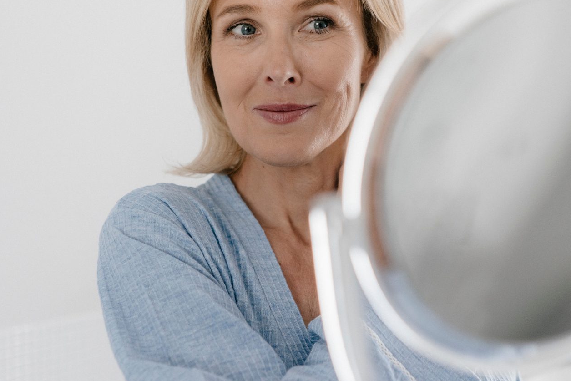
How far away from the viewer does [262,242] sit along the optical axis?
668mm

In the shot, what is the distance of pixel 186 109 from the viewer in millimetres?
1420

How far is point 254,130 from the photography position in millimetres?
644

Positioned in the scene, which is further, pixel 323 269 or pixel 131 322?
pixel 131 322

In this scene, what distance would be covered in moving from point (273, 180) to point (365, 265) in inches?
18.6

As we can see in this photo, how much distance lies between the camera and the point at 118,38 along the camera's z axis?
126cm

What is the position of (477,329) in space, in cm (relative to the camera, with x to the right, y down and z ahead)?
(7, 5, 26)

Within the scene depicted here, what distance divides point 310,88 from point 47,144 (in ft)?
2.27

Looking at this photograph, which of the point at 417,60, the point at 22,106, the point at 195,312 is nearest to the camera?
the point at 417,60

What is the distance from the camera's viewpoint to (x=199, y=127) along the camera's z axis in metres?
1.46

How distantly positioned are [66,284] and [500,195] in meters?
1.11

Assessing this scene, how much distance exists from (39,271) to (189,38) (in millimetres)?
633

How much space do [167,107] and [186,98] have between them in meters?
0.05

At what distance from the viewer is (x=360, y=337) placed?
26 centimetres

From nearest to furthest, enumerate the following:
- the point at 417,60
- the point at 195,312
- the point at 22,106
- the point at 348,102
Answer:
1. the point at 417,60
2. the point at 195,312
3. the point at 348,102
4. the point at 22,106

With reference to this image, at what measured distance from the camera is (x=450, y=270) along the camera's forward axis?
0.26m

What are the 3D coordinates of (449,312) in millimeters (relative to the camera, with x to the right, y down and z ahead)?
(62, 46, 258)

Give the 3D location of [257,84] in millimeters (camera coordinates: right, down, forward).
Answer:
(-24, -94, 621)

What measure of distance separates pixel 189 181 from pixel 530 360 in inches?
50.2

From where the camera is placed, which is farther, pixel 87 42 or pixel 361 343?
pixel 87 42

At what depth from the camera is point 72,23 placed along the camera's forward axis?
3.86ft

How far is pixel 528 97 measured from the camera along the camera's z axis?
0.27 m

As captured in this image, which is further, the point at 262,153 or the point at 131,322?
the point at 262,153
